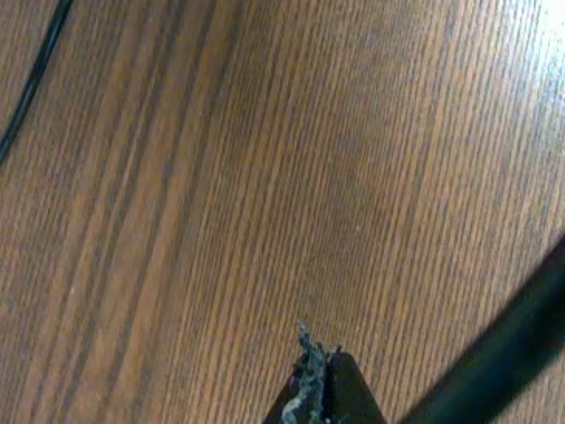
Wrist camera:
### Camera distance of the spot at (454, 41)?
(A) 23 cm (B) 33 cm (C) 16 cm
(C)

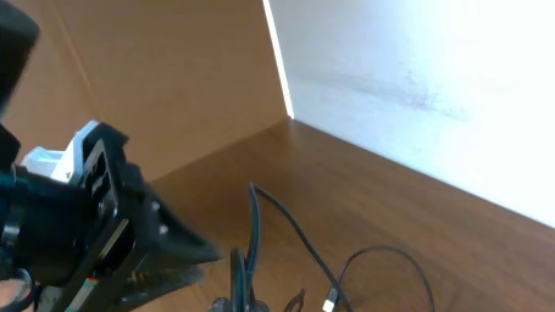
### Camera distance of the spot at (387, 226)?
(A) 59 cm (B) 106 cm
(A)

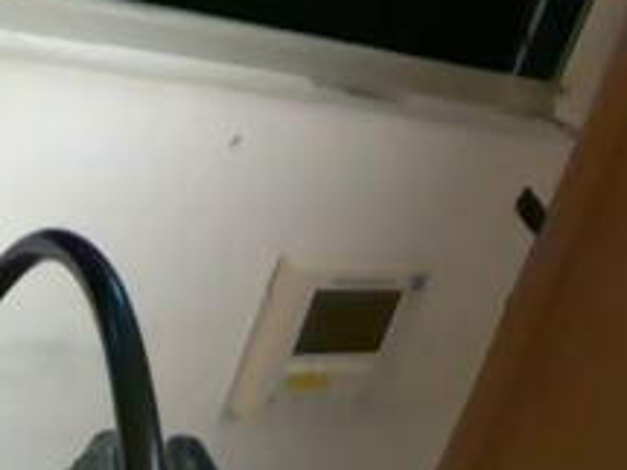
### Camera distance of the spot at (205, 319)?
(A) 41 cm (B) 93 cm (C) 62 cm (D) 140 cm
(C)

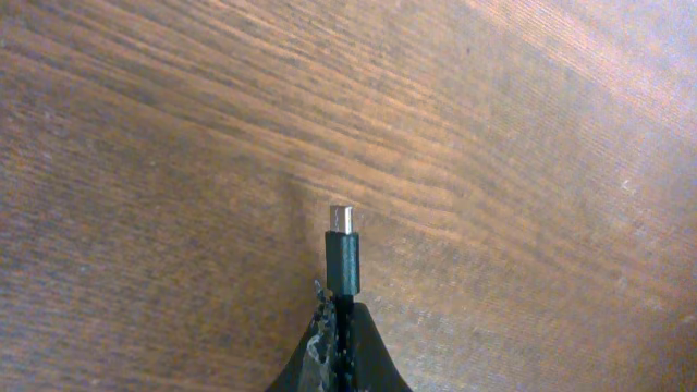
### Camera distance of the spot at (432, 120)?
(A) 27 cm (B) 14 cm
(B)

